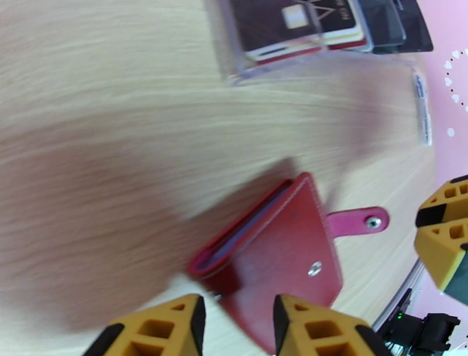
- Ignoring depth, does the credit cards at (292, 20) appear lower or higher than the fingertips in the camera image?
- higher
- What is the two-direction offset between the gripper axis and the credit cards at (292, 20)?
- right: 2.3 cm; up: 10.7 cm
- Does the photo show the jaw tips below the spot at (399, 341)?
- no
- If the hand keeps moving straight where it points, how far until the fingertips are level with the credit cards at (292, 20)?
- 5.1 cm
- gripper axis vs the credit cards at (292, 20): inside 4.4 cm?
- no
